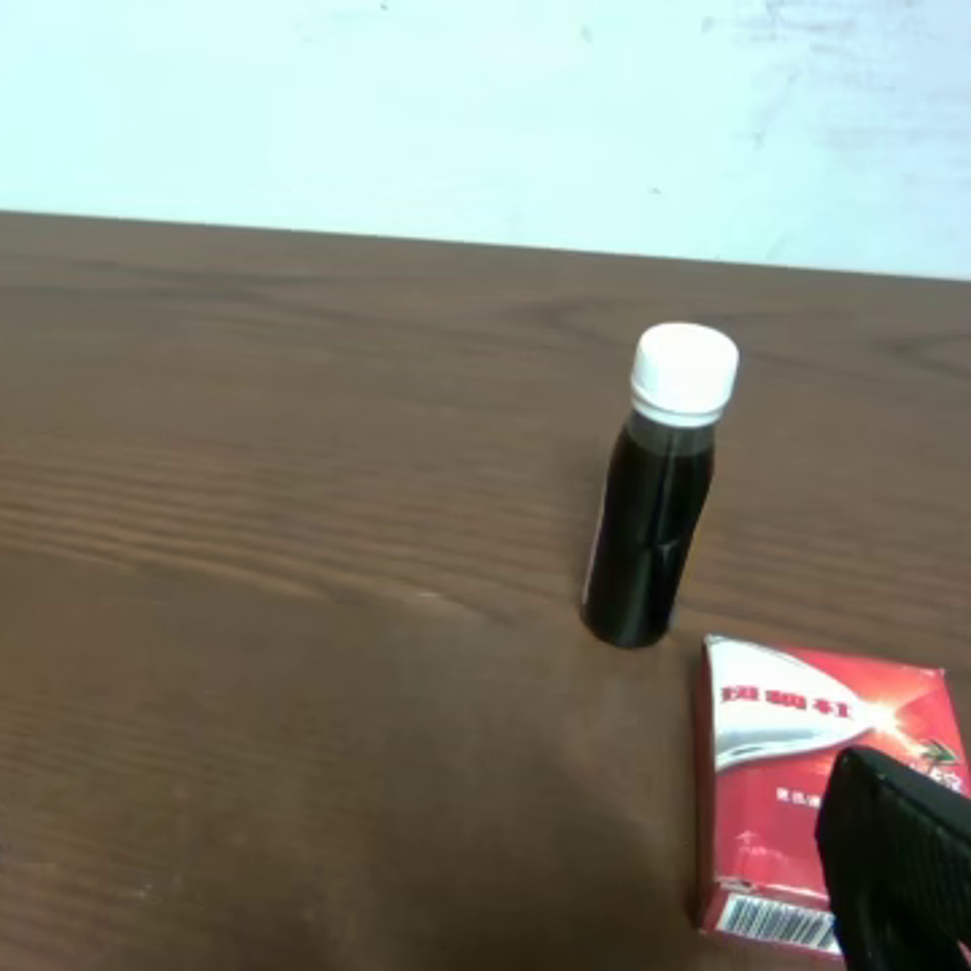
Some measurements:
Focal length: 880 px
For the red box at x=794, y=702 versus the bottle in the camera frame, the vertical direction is down.
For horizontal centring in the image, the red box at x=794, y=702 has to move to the left.
